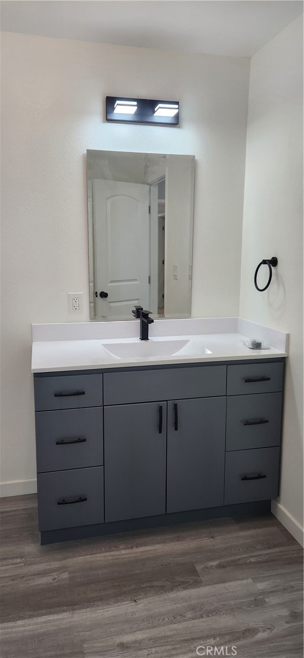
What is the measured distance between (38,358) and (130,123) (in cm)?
131

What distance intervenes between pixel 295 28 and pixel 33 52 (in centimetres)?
124

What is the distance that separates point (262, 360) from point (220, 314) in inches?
23.1

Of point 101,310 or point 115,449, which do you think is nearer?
point 115,449

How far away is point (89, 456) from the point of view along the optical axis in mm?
2086

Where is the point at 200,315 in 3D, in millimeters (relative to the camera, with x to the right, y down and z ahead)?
(288, -82, 2742)

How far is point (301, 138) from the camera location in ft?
6.79

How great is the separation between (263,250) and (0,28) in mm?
1669

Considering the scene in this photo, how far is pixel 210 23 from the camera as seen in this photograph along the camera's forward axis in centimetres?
212

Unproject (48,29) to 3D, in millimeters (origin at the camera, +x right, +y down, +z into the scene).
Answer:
(-485, -1411, 2178)

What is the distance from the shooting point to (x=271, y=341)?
2.38 metres

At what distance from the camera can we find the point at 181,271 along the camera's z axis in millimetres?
2646

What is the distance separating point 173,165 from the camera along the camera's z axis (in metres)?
2.54

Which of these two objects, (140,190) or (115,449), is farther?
(140,190)

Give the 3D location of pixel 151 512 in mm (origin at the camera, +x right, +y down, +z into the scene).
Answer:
(-1, 880, 2215)

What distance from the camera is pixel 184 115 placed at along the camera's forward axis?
2.52 metres

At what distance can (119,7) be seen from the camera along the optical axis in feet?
6.51

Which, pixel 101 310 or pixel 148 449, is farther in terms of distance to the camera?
pixel 101 310

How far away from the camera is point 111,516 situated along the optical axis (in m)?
2.16

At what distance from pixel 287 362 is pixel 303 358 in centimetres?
16

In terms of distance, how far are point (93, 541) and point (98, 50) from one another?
2422 mm
